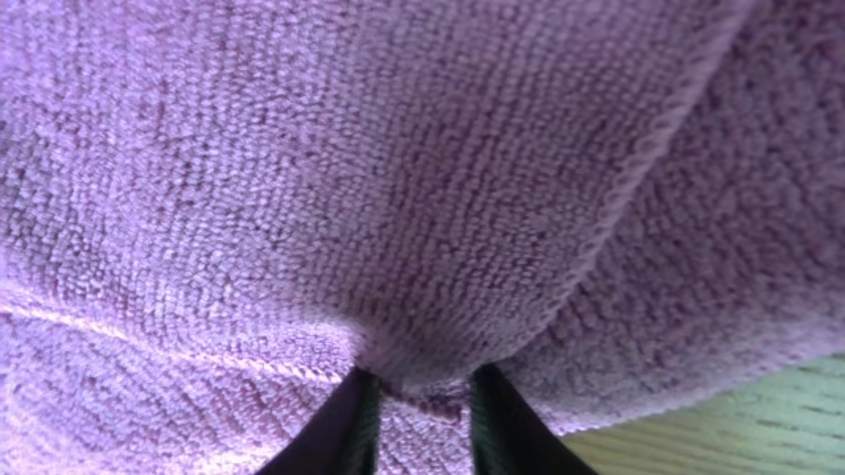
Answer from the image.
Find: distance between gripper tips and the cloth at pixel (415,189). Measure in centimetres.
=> 4.7 cm
